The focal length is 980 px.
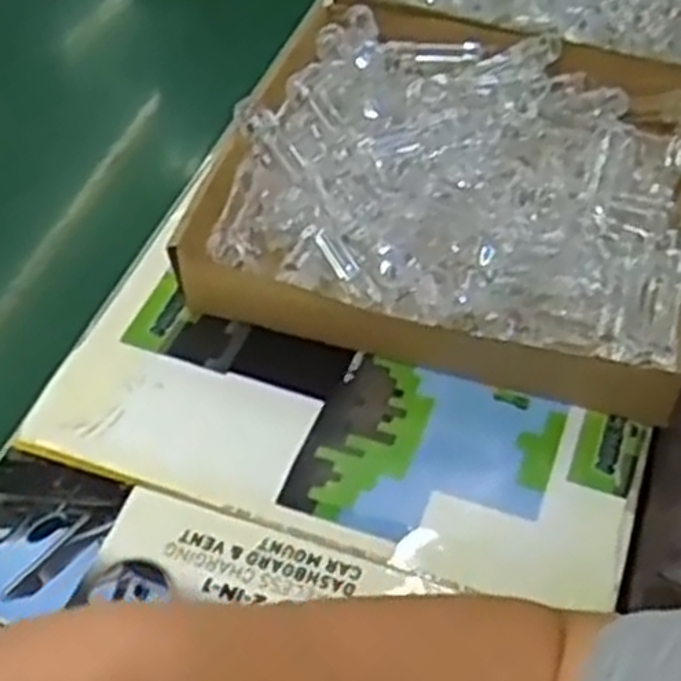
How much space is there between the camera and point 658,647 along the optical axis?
0.344m

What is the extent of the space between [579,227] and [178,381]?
25.3 centimetres

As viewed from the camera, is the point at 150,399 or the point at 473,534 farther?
the point at 150,399

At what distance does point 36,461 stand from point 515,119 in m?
0.369

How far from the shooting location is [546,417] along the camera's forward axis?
560 mm

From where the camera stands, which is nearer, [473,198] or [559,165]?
[473,198]

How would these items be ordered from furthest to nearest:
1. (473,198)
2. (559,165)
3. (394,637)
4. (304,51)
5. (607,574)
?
(304,51) > (559,165) > (473,198) > (607,574) > (394,637)

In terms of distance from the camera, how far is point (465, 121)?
587mm

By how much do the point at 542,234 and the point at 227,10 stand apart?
40.0cm

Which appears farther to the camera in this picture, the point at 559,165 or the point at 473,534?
the point at 559,165

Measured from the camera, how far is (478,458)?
0.545m

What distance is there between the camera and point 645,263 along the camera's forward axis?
21.58 inches

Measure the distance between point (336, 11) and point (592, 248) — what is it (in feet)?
0.998

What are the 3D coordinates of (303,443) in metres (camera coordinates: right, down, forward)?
(-0.020, 0.057, 0.547)

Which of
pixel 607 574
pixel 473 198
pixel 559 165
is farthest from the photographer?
pixel 559 165

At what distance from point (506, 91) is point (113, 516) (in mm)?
362

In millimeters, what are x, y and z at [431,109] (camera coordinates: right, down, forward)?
(60, -152, 638)

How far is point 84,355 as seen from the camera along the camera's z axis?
58.8cm

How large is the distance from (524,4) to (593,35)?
0.070 m

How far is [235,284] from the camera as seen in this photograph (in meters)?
0.569

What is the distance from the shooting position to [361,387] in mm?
577

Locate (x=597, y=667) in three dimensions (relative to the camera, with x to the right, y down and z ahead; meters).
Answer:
(0.091, 0.116, 0.347)

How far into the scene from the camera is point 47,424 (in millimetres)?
565
